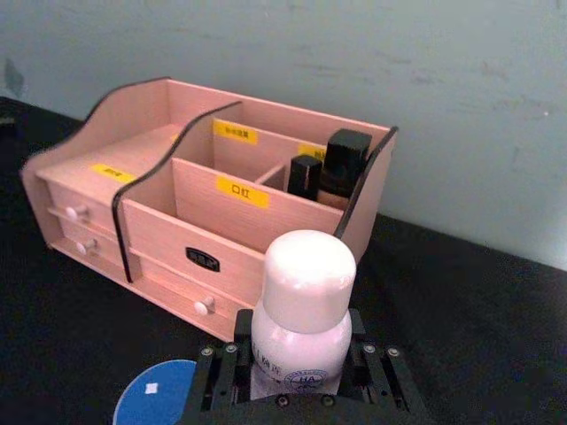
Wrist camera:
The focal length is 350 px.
<question>How far is the white bottle at 303,302 from where the picture was taken, in inches? Answer in JSON.</question>
<answer>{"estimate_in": 4.7}</answer>
<question>Say how much deeper the point at 480,326 sits than the point at 262,347. (in inches) Answer in JSON.</question>
<answer>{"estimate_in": 6.6}</answer>
<question>How much is the distance from the white bottle at 303,302 to the point at 172,259, in inches? Answer in JSON.</question>
<answer>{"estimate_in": 7.0}</answer>
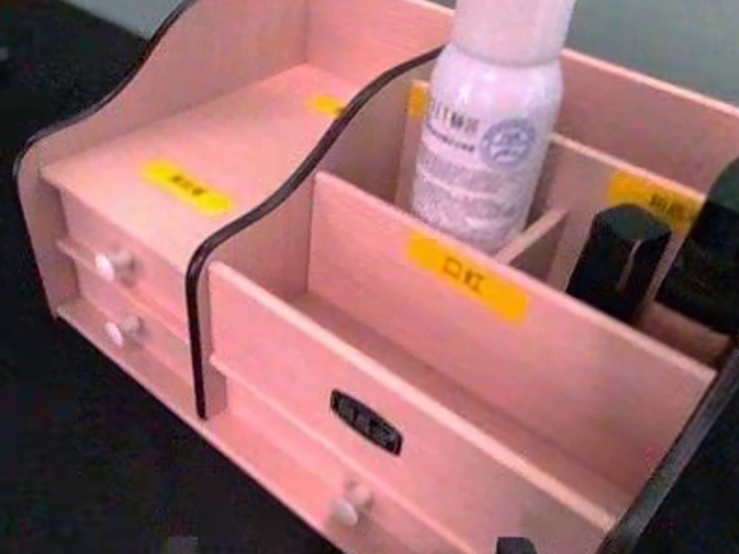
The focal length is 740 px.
<question>How far is the point at 626,10 from where the picture was taken, in inches? Answer in JSON.</question>
<answer>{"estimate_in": 15.8}</answer>
<question>Say how much deeper the point at 174,523 sits than the point at 575,517. (in inches) Answer in JSON.</question>
<answer>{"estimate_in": 3.1}</answer>
<question>How much is the distance from the point at 450,189 to the point at 654,528, in inches? Answer in JSON.</question>
<answer>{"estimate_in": 6.4}</answer>
